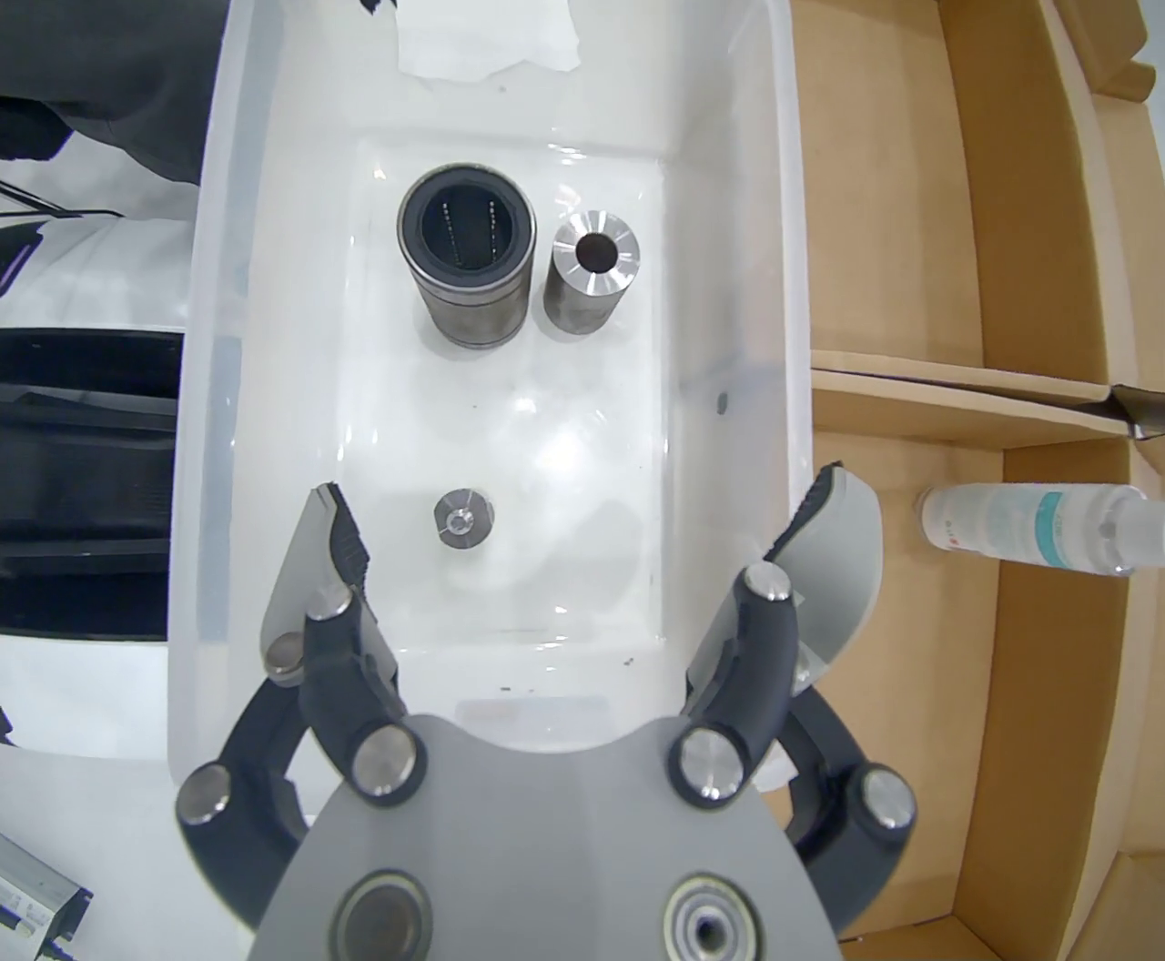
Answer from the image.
[request] Across, is the small metal bushing bigger than 0.04 m? Return a boolean.
[reply] False
[request] Depth reading at the small metal bushing (m)? No need to be exact. Tell me briefly.
[reply] Depth: 0.17 m.
[request] How much is the distance from the small metal bushing at (x=462, y=522) to the small white bottle at (x=1019, y=530) (m)? No need to be exact. Tell me briefly.
[reply] About 0.26 m.
